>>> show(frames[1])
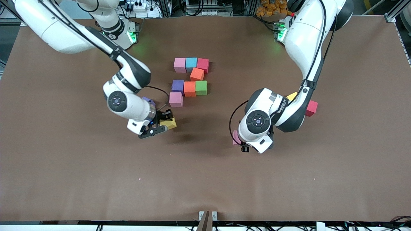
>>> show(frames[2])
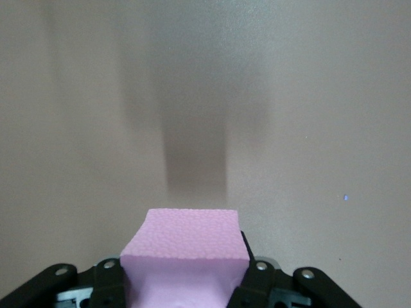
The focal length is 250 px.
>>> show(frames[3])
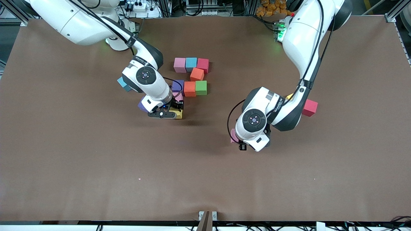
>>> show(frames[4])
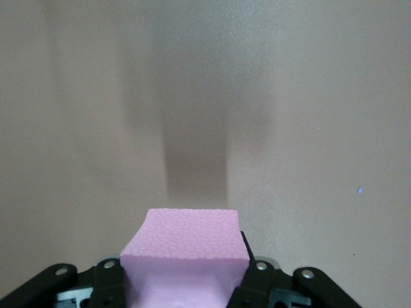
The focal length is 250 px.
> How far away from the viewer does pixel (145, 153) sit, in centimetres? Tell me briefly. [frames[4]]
Pixel (145, 153) sits about 26.0 centimeters away.
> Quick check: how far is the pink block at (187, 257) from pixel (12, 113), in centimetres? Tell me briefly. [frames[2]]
Around 28.1 centimeters.
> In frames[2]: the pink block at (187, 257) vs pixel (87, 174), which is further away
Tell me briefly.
Pixel (87, 174), by depth.
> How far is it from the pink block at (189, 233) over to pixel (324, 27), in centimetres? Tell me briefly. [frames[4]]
Around 22.0 centimeters, point to point.
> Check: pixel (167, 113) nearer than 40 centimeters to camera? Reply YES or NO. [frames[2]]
YES
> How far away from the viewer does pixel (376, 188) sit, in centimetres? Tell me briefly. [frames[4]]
Maybe 23.8 centimeters.
